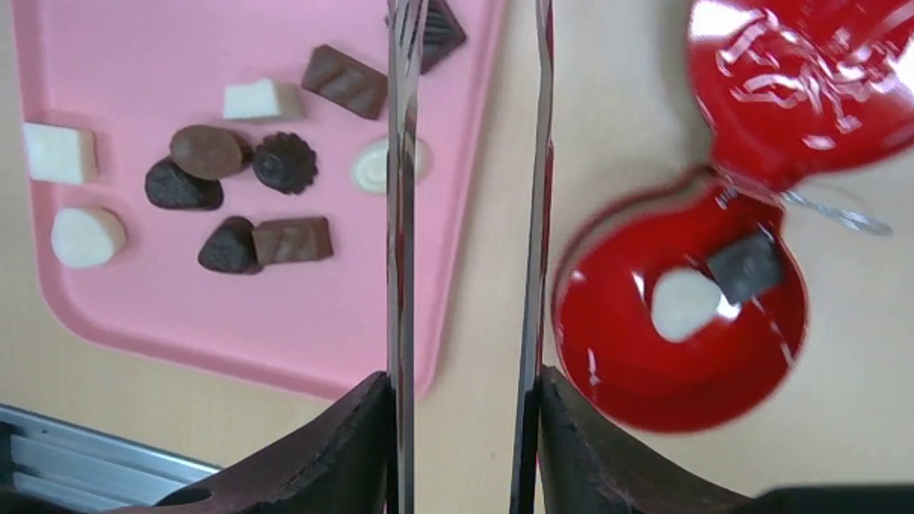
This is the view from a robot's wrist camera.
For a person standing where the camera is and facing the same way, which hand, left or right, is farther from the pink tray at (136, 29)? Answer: Right.
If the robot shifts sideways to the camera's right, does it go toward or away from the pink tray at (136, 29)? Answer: Away from.
